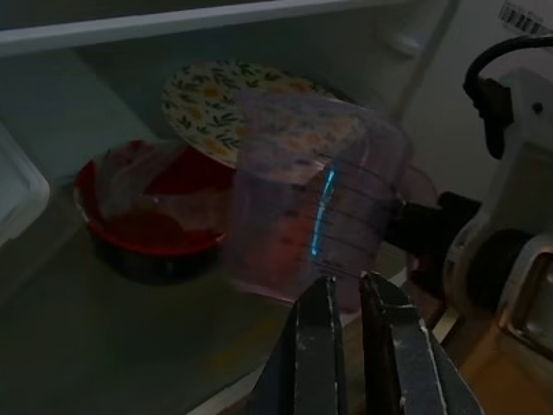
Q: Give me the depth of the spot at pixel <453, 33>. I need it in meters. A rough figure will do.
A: It's roughly 0.44 m from the lens.
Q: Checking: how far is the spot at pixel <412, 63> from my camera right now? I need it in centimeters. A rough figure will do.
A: About 48 cm from the camera.
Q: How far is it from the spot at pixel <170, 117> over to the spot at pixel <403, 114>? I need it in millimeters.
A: approx 208 mm
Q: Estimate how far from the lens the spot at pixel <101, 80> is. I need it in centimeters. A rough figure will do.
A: 52 cm from the camera.
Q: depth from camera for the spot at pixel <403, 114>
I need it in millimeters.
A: Estimated at 507 mm.
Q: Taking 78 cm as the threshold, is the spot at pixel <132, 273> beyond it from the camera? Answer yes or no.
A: no
